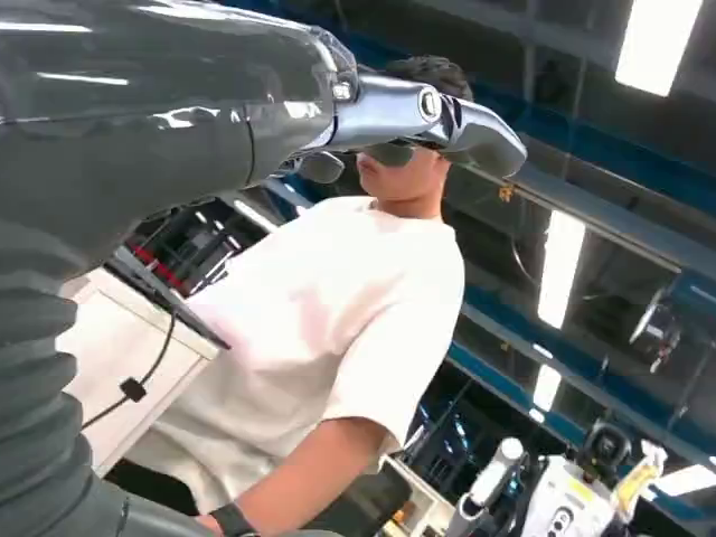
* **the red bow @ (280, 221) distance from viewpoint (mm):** Not in the image.
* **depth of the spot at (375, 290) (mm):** 766
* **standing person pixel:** (336, 323)
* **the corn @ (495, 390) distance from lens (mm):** Corn not found.
